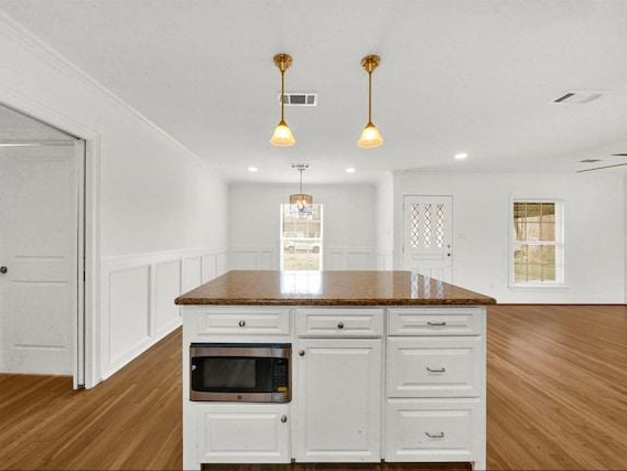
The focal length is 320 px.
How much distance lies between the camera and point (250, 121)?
11.0 ft

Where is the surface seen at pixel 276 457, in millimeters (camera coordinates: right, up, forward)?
(-197, -1157, 1692)

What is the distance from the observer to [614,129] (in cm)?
370

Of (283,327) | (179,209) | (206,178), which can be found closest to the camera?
(283,327)

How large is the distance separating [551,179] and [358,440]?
6451 mm

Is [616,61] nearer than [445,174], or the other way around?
[616,61]

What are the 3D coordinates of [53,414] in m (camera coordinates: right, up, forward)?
(-1.81, -1.24, 2.22)

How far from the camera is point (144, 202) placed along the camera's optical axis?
3423mm

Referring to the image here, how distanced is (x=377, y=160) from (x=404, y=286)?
339 cm

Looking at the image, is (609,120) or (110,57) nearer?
(110,57)

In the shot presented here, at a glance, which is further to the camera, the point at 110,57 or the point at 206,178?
the point at 206,178

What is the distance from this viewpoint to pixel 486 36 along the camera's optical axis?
200cm

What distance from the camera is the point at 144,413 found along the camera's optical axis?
2274 mm

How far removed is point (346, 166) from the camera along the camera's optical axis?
5502mm

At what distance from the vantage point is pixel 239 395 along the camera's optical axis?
167 cm

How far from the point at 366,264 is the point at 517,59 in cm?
557

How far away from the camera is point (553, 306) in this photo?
19.7ft

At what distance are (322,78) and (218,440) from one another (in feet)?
8.08

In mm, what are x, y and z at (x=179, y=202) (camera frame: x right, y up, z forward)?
(-1831, 449, 4373)

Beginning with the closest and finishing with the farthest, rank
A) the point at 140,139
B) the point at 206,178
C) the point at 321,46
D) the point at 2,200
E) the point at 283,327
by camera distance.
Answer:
the point at 283,327 < the point at 321,46 < the point at 2,200 < the point at 140,139 < the point at 206,178

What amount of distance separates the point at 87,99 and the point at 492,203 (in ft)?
20.5

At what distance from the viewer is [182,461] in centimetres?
179

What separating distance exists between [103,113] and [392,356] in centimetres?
295
